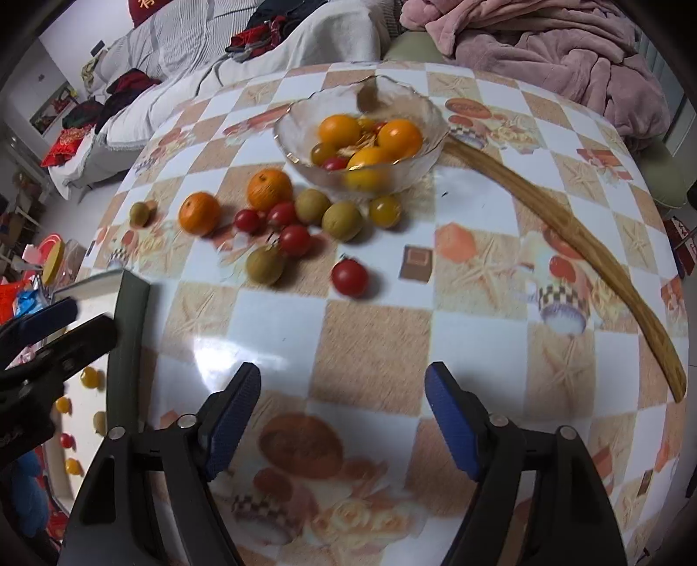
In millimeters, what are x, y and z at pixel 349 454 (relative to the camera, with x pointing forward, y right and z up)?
(136, 4, -91)

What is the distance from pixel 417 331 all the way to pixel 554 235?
140 mm

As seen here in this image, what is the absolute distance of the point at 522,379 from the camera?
0.433 feet

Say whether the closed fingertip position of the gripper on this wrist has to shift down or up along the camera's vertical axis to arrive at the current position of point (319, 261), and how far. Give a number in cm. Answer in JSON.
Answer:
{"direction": "up", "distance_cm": 6.1}

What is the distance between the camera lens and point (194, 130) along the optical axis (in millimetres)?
293

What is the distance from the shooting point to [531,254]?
0.16m

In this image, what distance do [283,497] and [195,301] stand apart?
0.509 ft

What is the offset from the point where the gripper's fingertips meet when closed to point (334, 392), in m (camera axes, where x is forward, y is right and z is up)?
(0.021, -0.005, -0.019)

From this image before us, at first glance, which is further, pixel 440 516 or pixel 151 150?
pixel 151 150

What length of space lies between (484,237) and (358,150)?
0.11 meters

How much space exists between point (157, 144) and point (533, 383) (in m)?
0.56

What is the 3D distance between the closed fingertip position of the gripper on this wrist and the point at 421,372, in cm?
4.8

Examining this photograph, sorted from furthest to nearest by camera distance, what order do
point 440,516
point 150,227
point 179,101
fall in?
point 179,101
point 150,227
point 440,516

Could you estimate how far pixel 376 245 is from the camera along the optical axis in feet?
0.58

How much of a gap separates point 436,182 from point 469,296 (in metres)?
0.10

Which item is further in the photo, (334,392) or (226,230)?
(226,230)

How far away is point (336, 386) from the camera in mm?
151

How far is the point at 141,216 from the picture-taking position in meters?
0.23

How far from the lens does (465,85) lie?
0.23 meters

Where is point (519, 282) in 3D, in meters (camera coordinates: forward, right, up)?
(0.152, 0.119, 0.010)

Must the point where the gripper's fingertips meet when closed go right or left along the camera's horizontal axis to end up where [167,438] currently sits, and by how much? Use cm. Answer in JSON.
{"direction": "left", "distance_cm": 5.7}

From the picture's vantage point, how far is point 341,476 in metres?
0.13

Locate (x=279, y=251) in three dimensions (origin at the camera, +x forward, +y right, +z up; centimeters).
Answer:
(17.1, -4.1, 3.0)

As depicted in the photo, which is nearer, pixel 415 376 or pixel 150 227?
pixel 415 376

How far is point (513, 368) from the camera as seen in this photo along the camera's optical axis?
135 mm

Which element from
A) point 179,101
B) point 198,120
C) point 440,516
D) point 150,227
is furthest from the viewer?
point 179,101

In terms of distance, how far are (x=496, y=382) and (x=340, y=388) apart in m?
0.09
